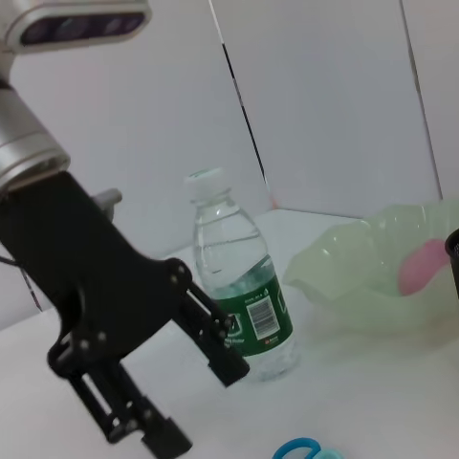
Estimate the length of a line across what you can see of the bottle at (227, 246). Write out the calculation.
Actual size ≈ 17.8 cm
Opposite edges: (202, 170), (272, 379)
Size in pixels = √((272 − 202)² + (379 − 170)²) = 220 px
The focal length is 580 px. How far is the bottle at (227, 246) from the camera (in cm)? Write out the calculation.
Distance from the camera = focal length × actual size ÷ size in pixels = 580 × 17.8 ÷ 220 = 46.9 cm
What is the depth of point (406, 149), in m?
0.690
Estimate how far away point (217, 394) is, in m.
0.480
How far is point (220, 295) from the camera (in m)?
0.454
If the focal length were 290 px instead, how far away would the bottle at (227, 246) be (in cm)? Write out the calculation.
Distance from the camera = focal length × actual size ÷ size in pixels = 290 × 17.8 ÷ 220 = 23.5 cm
